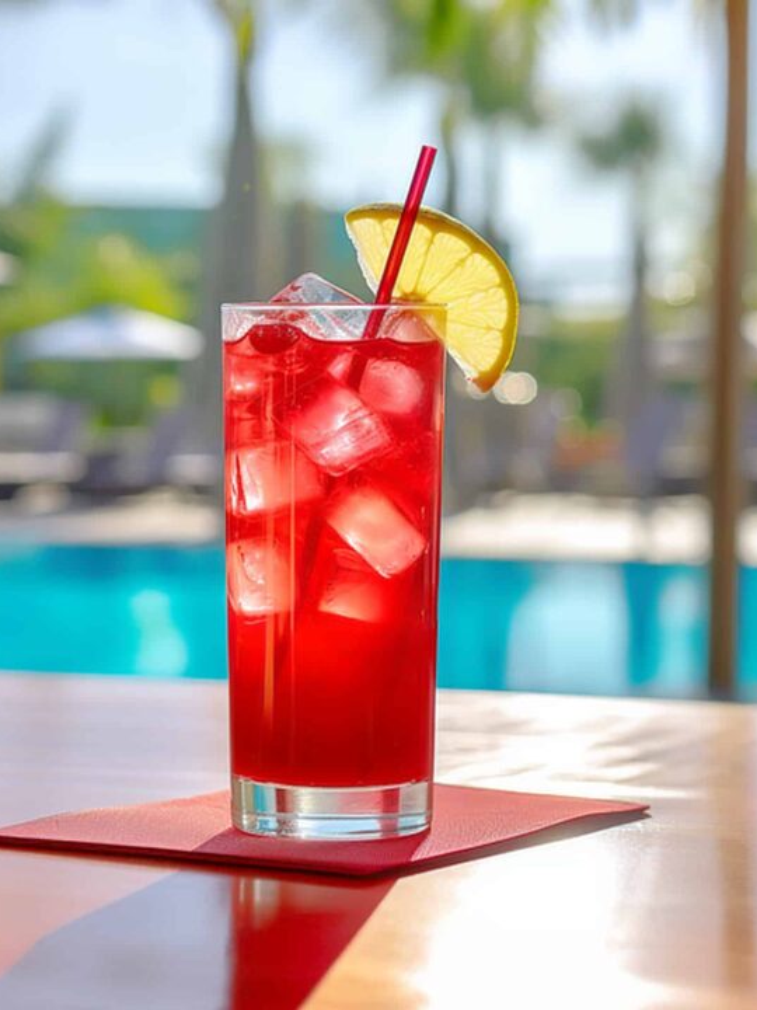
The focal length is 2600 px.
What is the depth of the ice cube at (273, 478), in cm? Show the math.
Edge pixels: (224, 478), (323, 478)
Real span ~ 2.9 cm
Span in pixels = 323 - 224 = 99 px
Depth = focal length * real span / span in pixels = 2600 * 2.9 / 99 = 76.2 cm
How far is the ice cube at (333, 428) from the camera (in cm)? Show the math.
Edge pixels: (311, 395), (372, 459)
Real span ~ 2.6 cm
Span in pixels = sqrt((372 - 311)**2 + (459 - 395)**2) = 88 px
Depth = focal length * real span / span in pixels = 2600 * 2.6 / 88 = 76.8 cm
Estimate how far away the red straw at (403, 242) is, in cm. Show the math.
Edge pixels: (430, 145), (370, 336)
Real span ~ 5.9 cm
Span in pixels = sqrt((430 - 370)**2 + (336 - 145)**2) = 200 px
Depth = focal length * real span / span in pixels = 2600 * 5.9 / 200 = 76.7 cm
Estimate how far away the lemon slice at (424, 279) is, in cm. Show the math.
Edge pixels: (348, 211), (509, 363)
Real span ~ 6.8 cm
Span in pixels = sqrt((509 - 348)**2 + (363 - 211)**2) = 221 px
Depth = focal length * real span / span in pixels = 2600 * 6.8 / 221 = 80.0 cm
